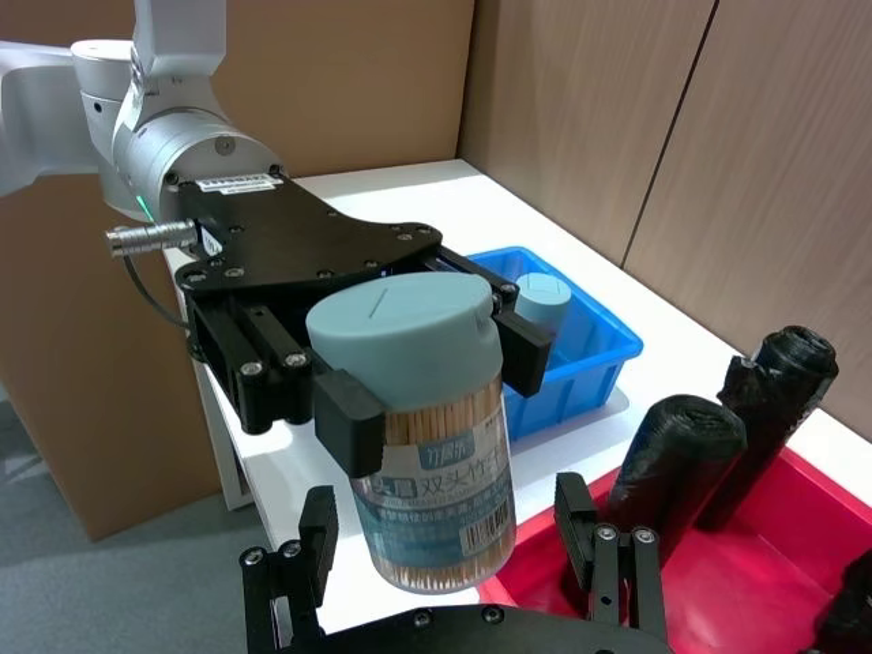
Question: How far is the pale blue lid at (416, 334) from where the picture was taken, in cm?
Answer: 12.0 cm

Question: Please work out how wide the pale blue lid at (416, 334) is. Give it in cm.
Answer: 4.1 cm

